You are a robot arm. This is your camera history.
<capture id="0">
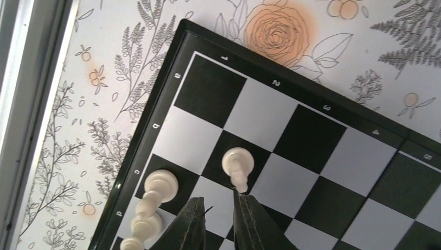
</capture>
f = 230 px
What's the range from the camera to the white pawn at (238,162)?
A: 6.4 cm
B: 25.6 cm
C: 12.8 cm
C
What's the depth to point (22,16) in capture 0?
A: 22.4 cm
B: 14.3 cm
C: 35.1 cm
B
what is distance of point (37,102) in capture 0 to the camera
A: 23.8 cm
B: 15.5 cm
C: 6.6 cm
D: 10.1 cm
B
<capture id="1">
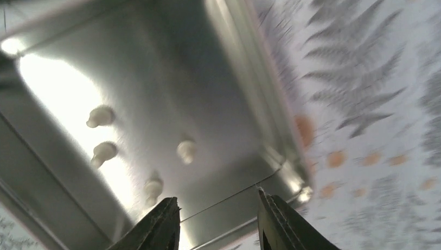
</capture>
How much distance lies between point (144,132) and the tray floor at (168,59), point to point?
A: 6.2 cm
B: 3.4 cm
A
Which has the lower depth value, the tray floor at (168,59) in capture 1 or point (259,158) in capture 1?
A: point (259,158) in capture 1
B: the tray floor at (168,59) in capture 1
B
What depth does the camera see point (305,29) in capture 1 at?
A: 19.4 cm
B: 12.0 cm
A
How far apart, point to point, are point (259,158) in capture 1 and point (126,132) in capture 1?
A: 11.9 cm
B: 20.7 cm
A
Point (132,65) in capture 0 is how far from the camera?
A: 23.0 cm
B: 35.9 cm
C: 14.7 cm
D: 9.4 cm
C
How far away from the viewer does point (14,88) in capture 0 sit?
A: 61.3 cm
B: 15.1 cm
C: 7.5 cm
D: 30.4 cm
B
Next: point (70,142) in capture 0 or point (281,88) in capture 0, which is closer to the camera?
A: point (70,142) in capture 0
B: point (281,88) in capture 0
B
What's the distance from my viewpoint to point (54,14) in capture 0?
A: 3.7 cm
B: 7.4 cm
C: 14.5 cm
C
